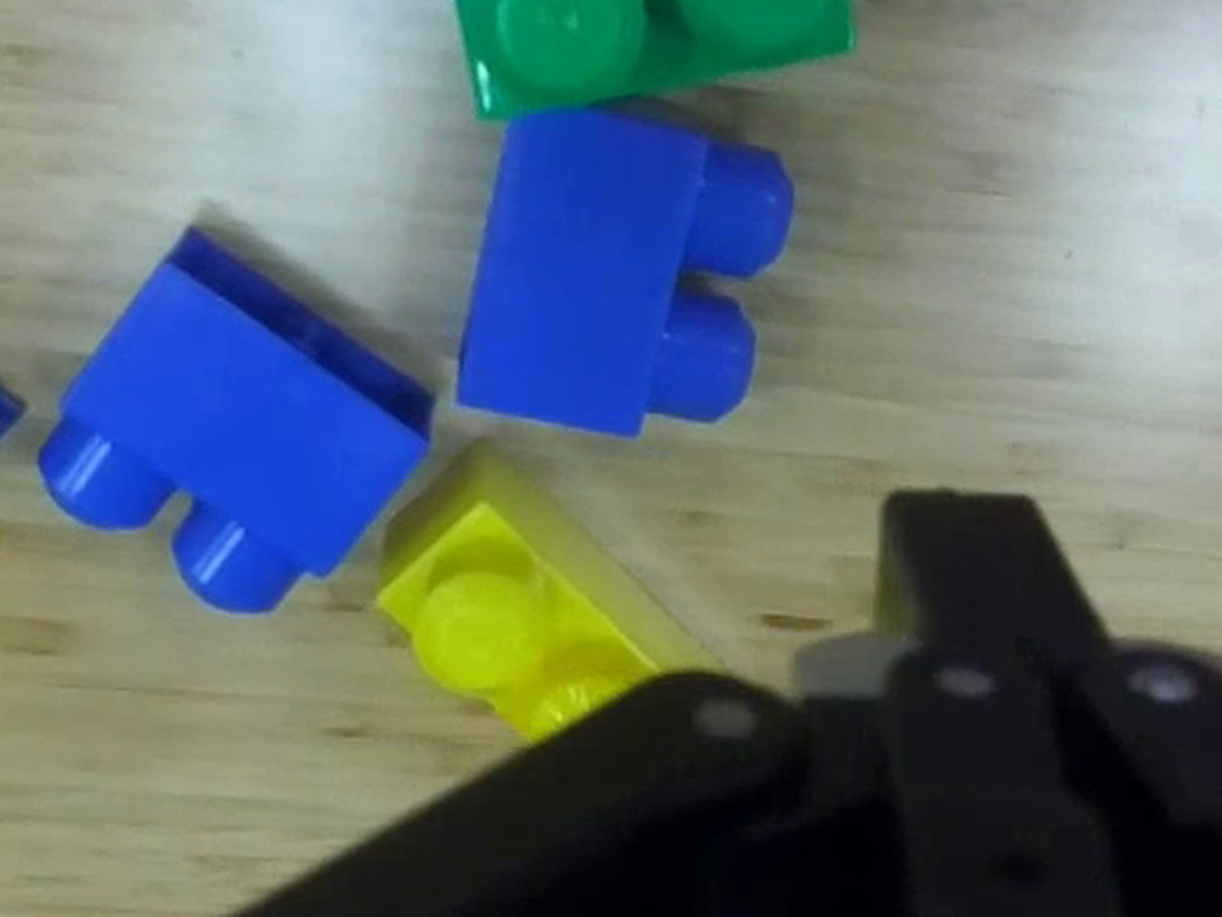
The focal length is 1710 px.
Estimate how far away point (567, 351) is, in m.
0.33
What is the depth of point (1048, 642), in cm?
13.7
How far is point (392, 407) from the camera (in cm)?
34.8
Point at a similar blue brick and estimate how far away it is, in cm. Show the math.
Position in the image: (640, 204)
Endpoints: (594, 430), (659, 124)
Size in the image = √((659 - 594)² + (430 - 124)²) = 313 px
Physical size ≈ 6.1 cm
Distance from the camera = focal length × physical size / size in the image = 1710 × 6.1 / 313 = 33.3 cm
